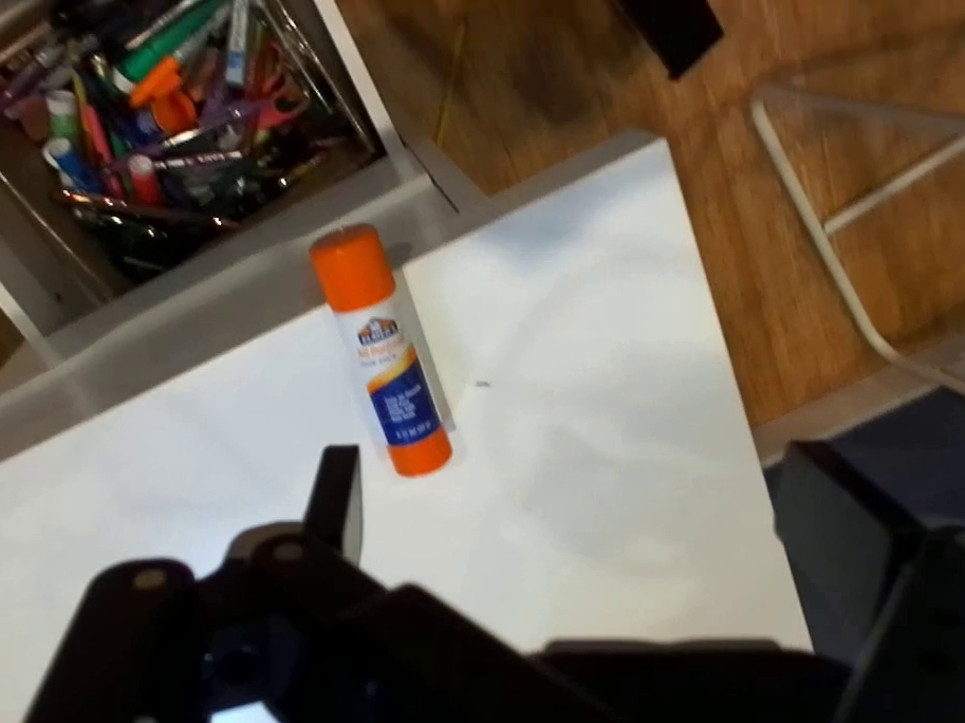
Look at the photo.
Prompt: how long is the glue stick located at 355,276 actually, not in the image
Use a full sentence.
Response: Tip to tip, the glue stick located at 355,276 measures about 10.5 centimetres.

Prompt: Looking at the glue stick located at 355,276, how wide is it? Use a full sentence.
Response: The glue stick located at 355,276 measures 2.4 centimetres across.

